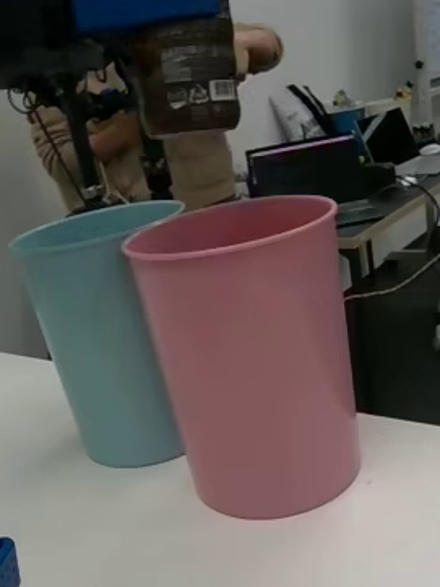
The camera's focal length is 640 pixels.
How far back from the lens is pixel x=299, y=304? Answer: It's roughly 0.43 meters from the lens.
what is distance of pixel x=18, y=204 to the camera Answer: Depth: 1.83 meters.
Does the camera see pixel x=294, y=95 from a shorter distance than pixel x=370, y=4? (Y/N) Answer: Y.
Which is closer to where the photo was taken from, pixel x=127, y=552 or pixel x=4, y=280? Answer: Should be pixel x=127, y=552.
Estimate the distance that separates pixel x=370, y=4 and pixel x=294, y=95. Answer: Roughly 1.08 meters in a straight line.
